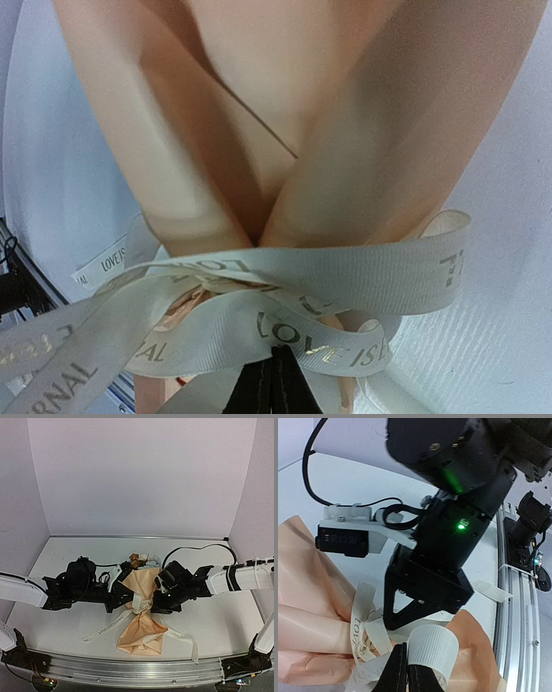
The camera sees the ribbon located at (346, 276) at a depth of 7.5 cm.
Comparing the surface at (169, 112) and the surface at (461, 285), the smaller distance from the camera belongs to the surface at (169, 112).
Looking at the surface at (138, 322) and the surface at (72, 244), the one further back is the surface at (72, 244).
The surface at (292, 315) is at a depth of 8.4 cm.
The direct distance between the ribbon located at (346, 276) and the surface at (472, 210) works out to 7.5 cm.
